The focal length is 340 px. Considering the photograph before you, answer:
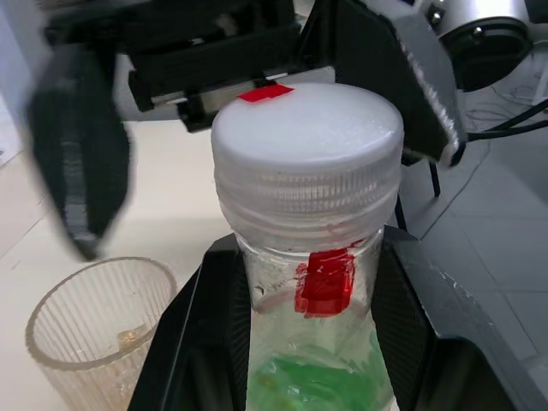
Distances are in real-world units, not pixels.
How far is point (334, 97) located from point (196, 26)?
0.058m

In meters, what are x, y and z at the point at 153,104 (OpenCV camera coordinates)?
(-0.041, -0.034, 0.116)

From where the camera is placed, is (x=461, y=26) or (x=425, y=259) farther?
(x=461, y=26)

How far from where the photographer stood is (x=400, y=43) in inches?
2.60

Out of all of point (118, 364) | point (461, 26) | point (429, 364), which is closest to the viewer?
point (429, 364)

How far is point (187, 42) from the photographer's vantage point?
10.4 centimetres

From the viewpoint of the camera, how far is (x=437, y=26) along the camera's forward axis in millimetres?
211

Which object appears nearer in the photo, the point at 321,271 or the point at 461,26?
the point at 321,271

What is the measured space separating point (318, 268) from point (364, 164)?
0.85 inches

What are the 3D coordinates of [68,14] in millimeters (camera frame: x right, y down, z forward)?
(-54, -49, 88)

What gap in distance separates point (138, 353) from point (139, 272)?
2.32 inches

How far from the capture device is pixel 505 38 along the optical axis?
0.666 feet

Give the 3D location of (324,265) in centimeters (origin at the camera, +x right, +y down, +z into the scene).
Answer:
(1.0, 1.2, 6.4)

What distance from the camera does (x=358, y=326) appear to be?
8.6 centimetres

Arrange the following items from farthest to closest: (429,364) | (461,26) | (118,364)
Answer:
1. (461,26)
2. (118,364)
3. (429,364)

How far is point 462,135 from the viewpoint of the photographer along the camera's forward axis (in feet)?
0.199

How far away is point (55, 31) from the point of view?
86mm

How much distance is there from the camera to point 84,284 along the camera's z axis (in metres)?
0.185

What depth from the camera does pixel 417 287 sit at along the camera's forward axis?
6.2 cm

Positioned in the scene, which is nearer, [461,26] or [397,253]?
[397,253]

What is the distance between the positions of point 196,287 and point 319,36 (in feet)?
0.264
